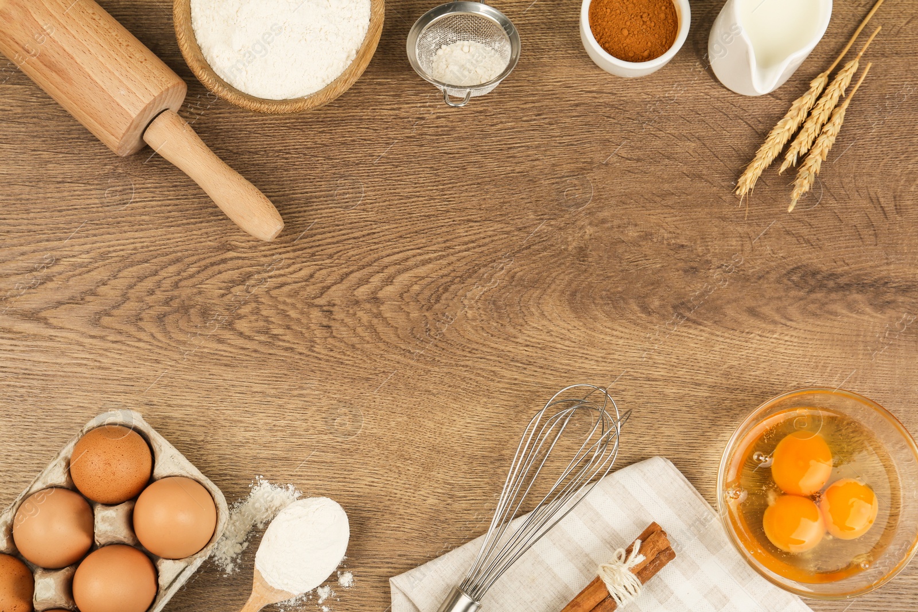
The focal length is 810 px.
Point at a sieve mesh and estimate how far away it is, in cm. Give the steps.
Location: (457, 34)
Edge pixels: (417, 45), (509, 41)
Size in pixels = sqrt((509 - 417)**2 + (45 - 41)**2) = 92 px
True size ~ 5.4 cm
Distance from the camera = focal length * true size / size in pixels = 810 * 5.4 / 92 = 47.5 cm
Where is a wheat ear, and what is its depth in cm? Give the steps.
Location: (823, 146)
Edge pixels: (788, 210), (868, 63)
Size in pixels = sqrt((868 - 788)**2 + (210 - 63)**2) = 167 px
True size ~ 9.7 cm
Distance from the camera = focal length * true size / size in pixels = 810 * 9.7 / 167 = 47.0 cm
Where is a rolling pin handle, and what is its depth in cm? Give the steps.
Location: (213, 176)
Edge pixels: (152, 121), (277, 233)
Size in pixels = sqrt((277 - 152)**2 + (233 - 121)**2) = 168 px
True size ~ 9.3 cm
Distance from the camera = focal length * true size / size in pixels = 810 * 9.3 / 168 = 44.8 cm
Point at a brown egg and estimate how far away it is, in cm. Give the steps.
Location: (174, 518)
Edge pixels: (137, 538), (210, 496)
Size in pixels = sqrt((210 - 137)**2 + (538 - 496)**2) = 84 px
True size ~ 4.3 cm
Distance from the camera = focal length * true size / size in pixels = 810 * 4.3 / 84 = 41.5 cm
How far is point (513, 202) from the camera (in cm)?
47.6
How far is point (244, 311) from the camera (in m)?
0.470
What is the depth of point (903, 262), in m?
0.475
